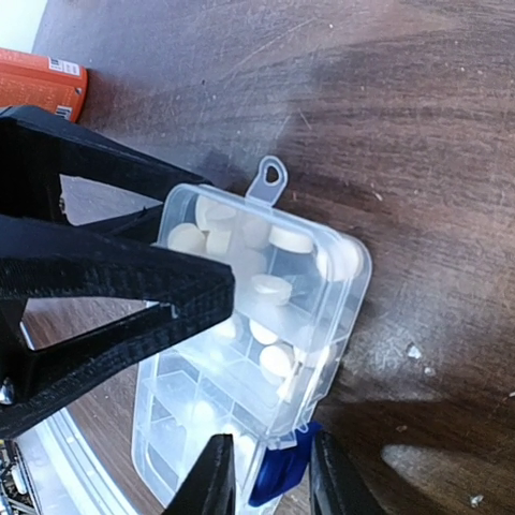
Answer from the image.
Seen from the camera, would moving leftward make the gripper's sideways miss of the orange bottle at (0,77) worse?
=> no
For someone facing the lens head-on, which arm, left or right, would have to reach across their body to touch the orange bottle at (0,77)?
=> left
